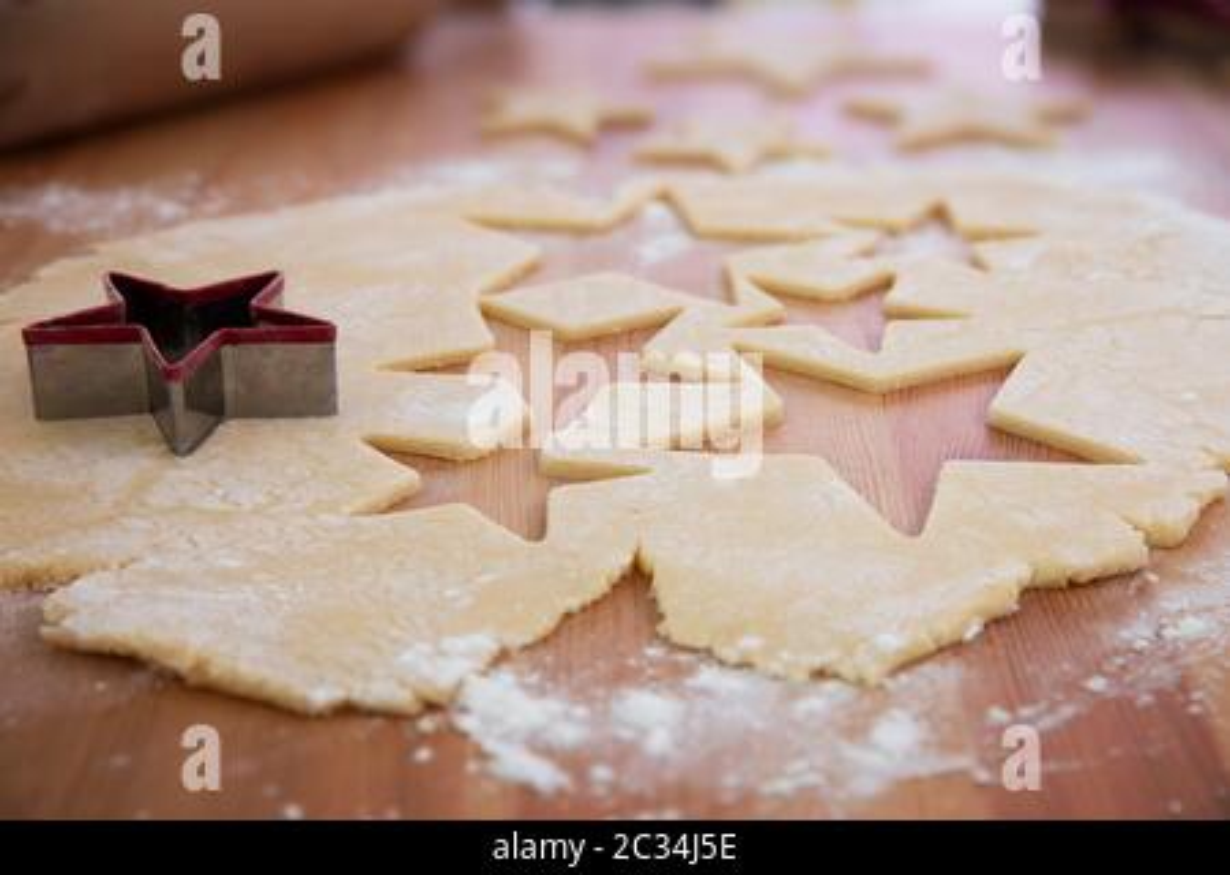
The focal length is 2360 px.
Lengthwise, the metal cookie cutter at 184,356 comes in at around 7.3 centimetres.
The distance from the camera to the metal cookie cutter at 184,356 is 58.8 centimetres.
